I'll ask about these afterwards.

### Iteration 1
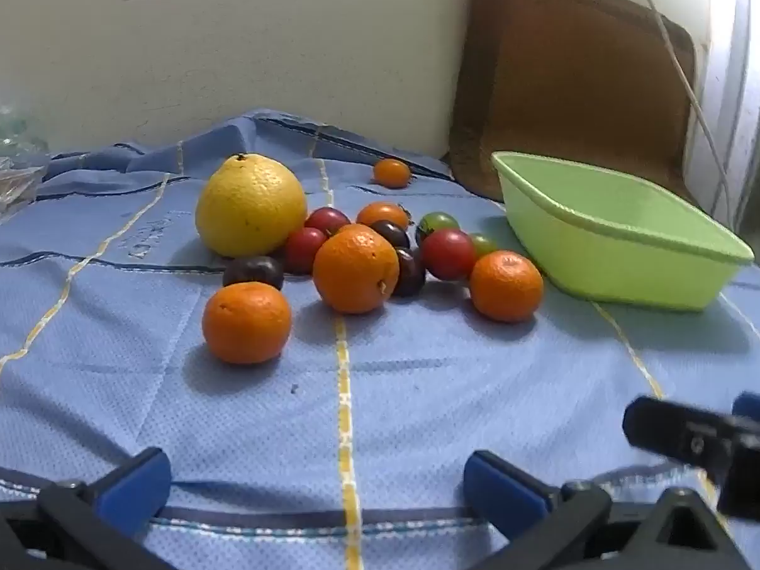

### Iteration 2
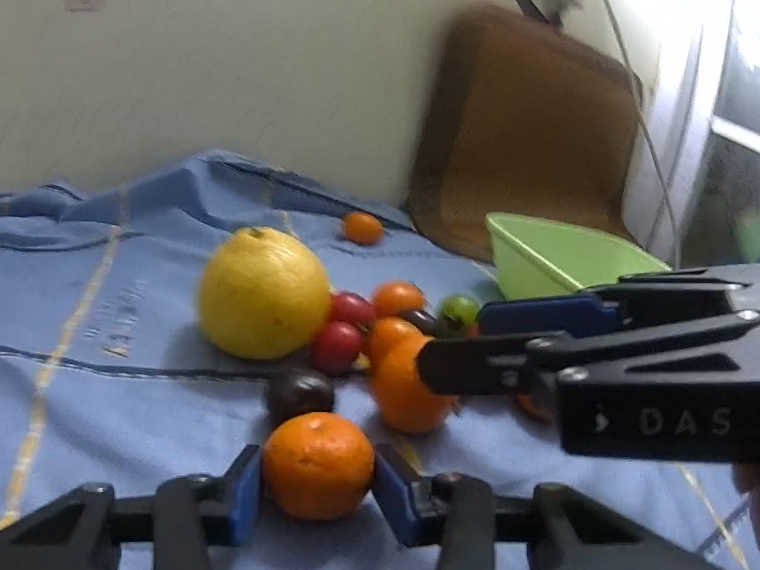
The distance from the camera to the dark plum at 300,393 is 17.9 cm.
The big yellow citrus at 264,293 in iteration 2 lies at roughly 19.9 cm from the camera.
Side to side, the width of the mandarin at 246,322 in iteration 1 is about 3.6 cm.
